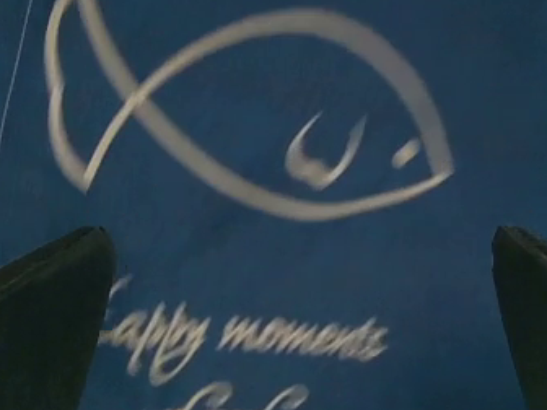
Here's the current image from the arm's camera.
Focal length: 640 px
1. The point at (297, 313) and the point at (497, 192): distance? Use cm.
They're about 14.2 centimeters apart.
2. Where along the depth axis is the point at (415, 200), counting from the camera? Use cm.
About 35.9 centimeters from the camera.
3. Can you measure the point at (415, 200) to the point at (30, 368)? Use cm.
Just about 27.5 centimeters.
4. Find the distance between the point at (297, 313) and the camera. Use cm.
I'd estimate 34.4 centimeters.
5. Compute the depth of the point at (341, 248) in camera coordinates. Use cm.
Somewhere near 34.7 centimeters.
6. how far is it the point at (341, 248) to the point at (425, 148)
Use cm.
Straight line: 7.5 centimeters.
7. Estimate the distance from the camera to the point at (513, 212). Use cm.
Somewhere near 38.2 centimeters.
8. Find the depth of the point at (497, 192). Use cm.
Looks like 37.6 centimeters.
